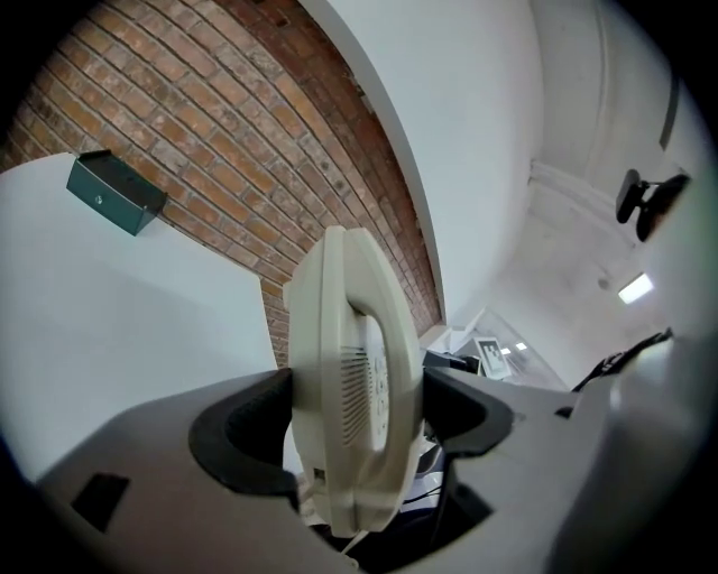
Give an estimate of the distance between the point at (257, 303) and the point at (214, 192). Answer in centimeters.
35.7 cm

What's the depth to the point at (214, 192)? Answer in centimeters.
35.5 cm

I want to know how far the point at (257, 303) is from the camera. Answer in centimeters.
49.0 cm

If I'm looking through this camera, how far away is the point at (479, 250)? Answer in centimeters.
126.1 cm

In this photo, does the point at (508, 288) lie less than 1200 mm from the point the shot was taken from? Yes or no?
No

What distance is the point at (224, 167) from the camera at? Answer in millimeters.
332 mm

